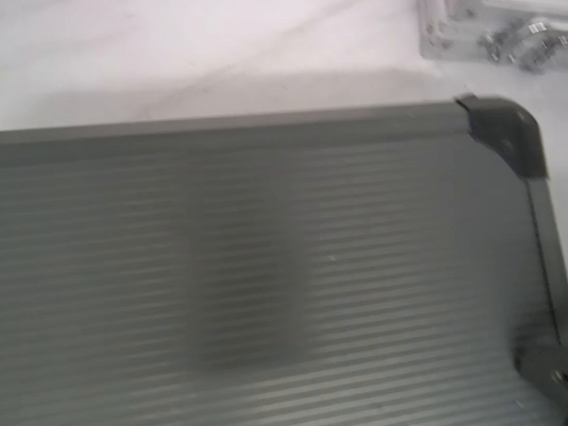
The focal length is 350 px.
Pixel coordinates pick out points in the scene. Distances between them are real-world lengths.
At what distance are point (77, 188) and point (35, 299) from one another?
0.05m

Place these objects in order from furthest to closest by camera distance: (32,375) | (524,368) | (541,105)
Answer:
(541,105)
(524,368)
(32,375)

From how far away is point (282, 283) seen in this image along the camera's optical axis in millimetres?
165

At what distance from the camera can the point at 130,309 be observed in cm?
15.5

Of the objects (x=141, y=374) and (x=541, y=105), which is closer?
(x=141, y=374)

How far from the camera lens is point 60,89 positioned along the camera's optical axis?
0.26 meters

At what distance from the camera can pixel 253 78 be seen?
0.923 ft

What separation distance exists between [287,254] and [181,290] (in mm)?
52

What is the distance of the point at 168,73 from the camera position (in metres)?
0.27

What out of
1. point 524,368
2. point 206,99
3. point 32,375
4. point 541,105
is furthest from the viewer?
point 541,105

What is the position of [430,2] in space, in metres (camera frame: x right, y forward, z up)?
(0.116, 0.295, 0.155)

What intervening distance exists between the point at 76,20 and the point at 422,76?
27.1cm

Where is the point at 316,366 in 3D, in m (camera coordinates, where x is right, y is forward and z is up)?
(0.015, 0.158, -0.068)

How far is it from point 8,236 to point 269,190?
0.393 ft

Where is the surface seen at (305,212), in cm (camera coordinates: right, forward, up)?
(1.1, 17.4, -0.1)

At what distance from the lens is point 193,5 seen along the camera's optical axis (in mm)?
287

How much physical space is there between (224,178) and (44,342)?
0.10 meters

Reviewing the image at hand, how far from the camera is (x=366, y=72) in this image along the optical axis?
29.4cm

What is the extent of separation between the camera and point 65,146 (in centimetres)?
16.7

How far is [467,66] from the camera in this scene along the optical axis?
12.19 inches

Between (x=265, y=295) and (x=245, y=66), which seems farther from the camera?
(x=245, y=66)

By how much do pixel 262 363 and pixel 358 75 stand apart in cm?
22.7
